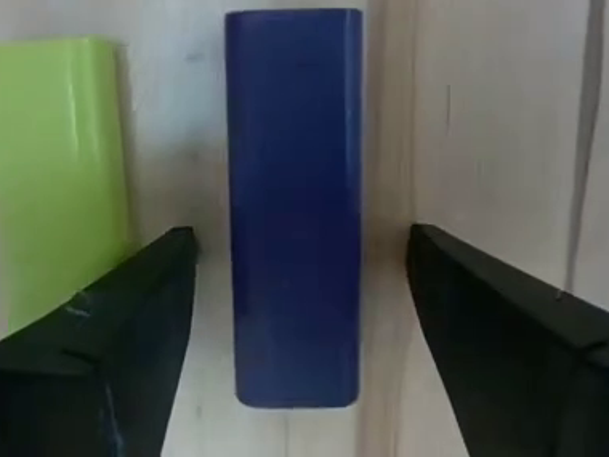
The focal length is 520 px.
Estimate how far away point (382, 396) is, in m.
0.115
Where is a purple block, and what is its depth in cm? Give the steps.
Position in the image: (294, 201)
Opposite edges: (294, 10), (294, 408)
Span in pixels = 408 - 10 = 398 px
Real span ≈ 7.4 cm
Depth = focal length × real span / span in pixels = 520 × 7.4 / 398 = 9.7 cm
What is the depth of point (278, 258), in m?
0.095
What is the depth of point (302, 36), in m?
0.089
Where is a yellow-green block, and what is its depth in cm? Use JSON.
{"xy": [55, 169], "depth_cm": 9.5}
